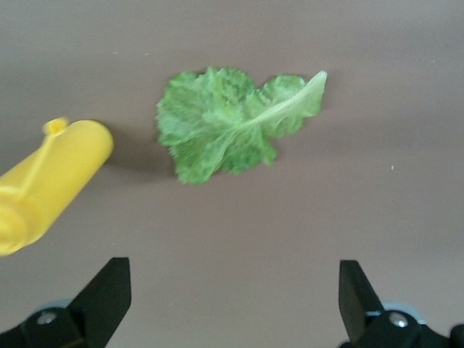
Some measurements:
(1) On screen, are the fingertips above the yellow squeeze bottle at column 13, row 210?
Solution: no
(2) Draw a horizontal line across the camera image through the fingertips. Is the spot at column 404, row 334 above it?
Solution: no
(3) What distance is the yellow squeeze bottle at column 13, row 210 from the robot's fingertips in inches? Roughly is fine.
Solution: 6 inches
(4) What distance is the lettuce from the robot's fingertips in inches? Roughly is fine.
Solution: 7 inches
